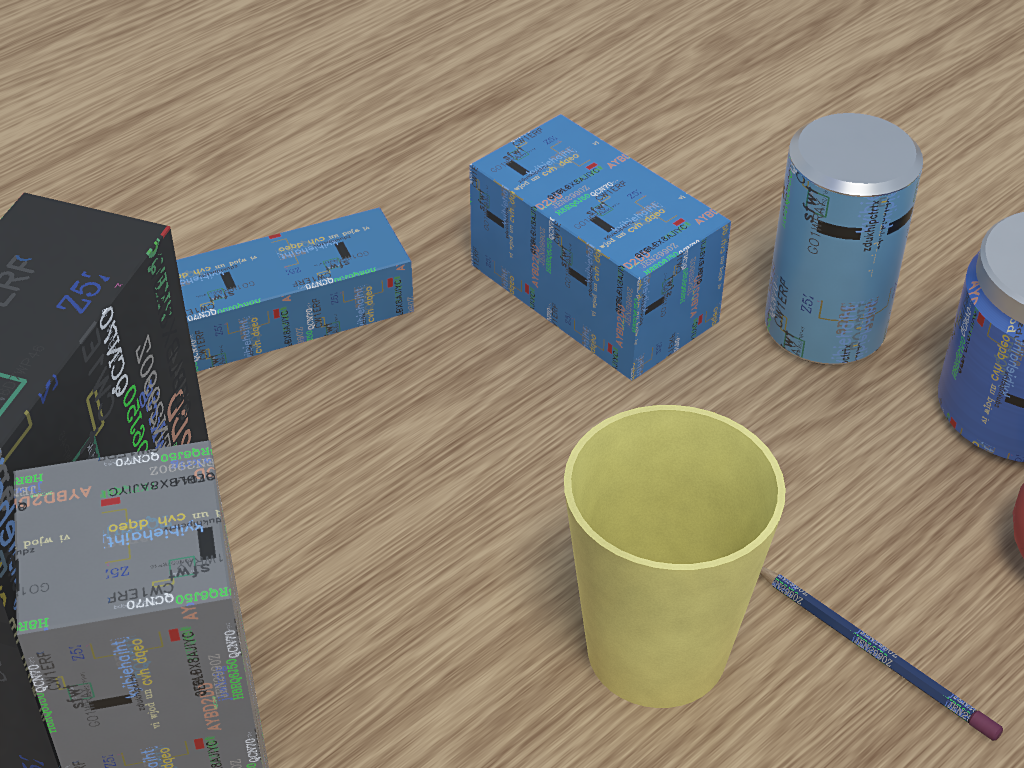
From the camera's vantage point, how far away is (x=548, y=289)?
913 millimetres

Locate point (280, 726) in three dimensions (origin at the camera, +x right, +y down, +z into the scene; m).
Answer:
(-0.101, 0.150, 0.744)

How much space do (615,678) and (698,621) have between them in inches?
2.64

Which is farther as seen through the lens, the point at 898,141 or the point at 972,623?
the point at 898,141

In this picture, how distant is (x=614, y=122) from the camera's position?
1060 millimetres

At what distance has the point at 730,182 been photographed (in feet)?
3.337

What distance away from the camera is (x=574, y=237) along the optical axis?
34.27 inches

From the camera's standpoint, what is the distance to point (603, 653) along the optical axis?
0.737 m

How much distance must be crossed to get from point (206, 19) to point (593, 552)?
606mm

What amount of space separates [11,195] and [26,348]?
421 mm

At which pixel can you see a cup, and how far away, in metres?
[671,515], 0.760 metres

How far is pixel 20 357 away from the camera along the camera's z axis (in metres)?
0.613

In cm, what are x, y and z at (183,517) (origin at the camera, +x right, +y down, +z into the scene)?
(-10.9, 4.4, 56.1)

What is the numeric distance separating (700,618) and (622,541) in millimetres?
80

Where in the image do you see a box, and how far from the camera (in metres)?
[598, 244], 0.864 metres

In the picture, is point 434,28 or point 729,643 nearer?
point 729,643

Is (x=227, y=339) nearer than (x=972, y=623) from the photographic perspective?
No

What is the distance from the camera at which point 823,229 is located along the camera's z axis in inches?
33.08

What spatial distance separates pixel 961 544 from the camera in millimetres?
818
